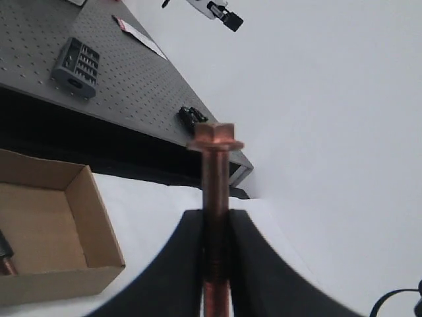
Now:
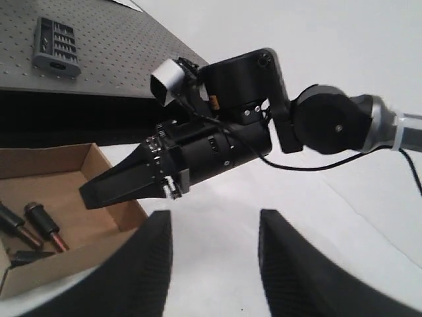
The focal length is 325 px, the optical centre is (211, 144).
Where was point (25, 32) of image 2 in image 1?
[53, 45]
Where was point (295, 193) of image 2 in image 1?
hidden
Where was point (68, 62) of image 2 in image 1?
[86, 82]
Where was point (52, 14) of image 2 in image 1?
[83, 38]
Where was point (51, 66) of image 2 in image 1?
[68, 82]
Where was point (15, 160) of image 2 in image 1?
[1, 162]
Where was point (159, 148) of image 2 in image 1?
moved
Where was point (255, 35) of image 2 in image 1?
[268, 106]
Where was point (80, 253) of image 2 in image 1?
[38, 282]
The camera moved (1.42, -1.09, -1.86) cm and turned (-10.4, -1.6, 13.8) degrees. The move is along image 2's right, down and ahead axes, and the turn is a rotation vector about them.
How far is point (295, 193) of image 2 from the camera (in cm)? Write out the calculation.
In image 1: hidden, so can't triangulate
Estimated depth ≈ 71.5 cm
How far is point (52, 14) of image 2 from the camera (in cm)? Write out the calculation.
In image 1: (83, 38)
Lens distortion: small
With the camera's turn undone = (83, 38) rotated by (10.4, 1.6, -13.8) degrees = (55, 6)
Disparity in y = 6 - 14 = -8 px, too small to triangulate
Estimated depth ≈ 73.0 cm
